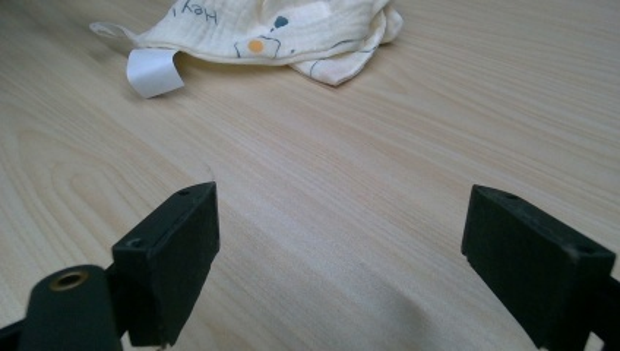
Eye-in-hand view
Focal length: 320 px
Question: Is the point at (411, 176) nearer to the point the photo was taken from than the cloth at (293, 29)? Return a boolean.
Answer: true

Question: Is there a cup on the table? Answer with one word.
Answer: No

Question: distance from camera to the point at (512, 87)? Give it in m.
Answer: ~0.213 metres

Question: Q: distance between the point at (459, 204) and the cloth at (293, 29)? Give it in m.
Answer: ~0.155 metres

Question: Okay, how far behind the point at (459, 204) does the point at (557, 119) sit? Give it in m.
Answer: ~0.043 metres

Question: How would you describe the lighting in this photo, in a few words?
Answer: Soft and slightly dim

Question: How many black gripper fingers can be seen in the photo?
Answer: There are two black gripper fingers.

